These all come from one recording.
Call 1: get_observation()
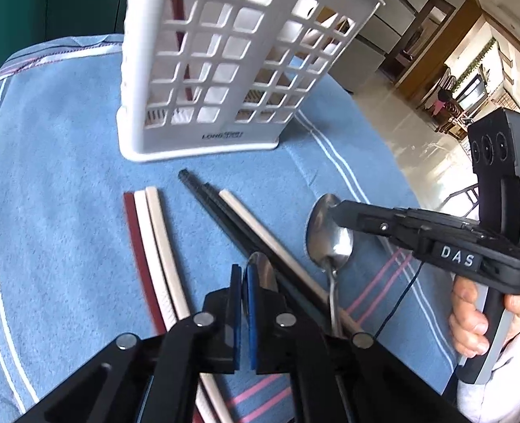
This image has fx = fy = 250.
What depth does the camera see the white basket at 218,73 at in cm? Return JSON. {"answer_cm": 12.3}
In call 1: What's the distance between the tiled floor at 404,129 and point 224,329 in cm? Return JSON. {"answer_cm": 283.4}
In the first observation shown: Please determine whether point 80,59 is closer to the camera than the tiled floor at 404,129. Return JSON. {"answer": true}
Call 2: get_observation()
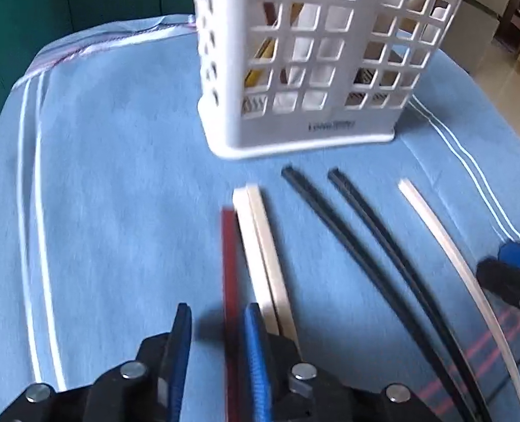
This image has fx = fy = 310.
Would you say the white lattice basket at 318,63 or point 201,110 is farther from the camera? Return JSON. {"answer": "point 201,110"}
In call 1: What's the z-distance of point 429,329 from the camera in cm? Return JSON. {"answer_cm": 19.9}
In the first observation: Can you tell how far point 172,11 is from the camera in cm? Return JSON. {"answer_cm": 7.7}
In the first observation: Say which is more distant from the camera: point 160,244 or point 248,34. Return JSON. {"answer": "point 160,244"}
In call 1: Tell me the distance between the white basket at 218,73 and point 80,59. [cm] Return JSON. {"answer_cm": 18.9}
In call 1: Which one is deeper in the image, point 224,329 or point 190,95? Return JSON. {"answer": "point 190,95"}
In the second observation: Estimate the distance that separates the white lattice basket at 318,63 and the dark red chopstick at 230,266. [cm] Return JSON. {"answer_cm": 11.0}
